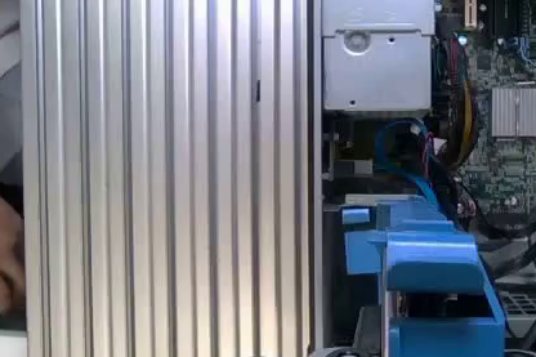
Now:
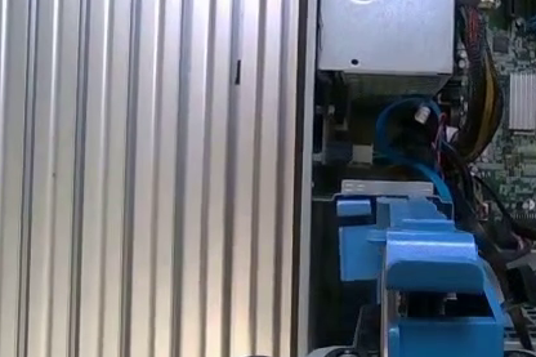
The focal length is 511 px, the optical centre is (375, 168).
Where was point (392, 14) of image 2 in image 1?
[381, 63]
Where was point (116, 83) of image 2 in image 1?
[155, 104]
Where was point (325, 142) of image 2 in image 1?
[331, 163]
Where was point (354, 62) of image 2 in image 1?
[352, 102]
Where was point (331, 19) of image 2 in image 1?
[333, 69]
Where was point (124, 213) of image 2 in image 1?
[166, 215]
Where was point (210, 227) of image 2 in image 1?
[239, 225]
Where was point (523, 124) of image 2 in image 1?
[505, 131]
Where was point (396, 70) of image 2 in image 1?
[385, 108]
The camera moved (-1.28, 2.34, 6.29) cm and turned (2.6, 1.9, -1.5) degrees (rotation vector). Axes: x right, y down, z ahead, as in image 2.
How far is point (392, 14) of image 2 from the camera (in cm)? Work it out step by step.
Same point in image 1: (381, 63)
Lens distortion: small
Without the rotation = (381, 63) rotated by (-2.6, -1.9, 1.5) degrees = (366, 87)
Shift in y = 87 − 14 = 73 px
Pixels from centre = 87 − 168 = -81 px
Depth = (focal length × move down − pixels from centre × move ahead) / shift = (511 × 2.34 − (-81) × 6.29) / 73 = (1195.74 − (-509.49)) / 73 = 1705.23 / 73 = 23.4 cm
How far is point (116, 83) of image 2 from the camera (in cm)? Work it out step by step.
Same point in image 1: (155, 104)
Lens distortion: small
Without the rotation = (155, 104) rotated by (-2.6, -1.9, 1.5) degrees = (137, 121)
Shift in y = 121 − 83 = 38 px
Pixels from centre = 121 − 168 = -47 px
Depth = (focal length × move down − pixels from centre × move ahead) / shift = (511 × 2.34 − (-47) × 6.29) / 38 = (1195.74 − (-295.63)) / 38 = 1491.37 / 38 = 39.2 cm
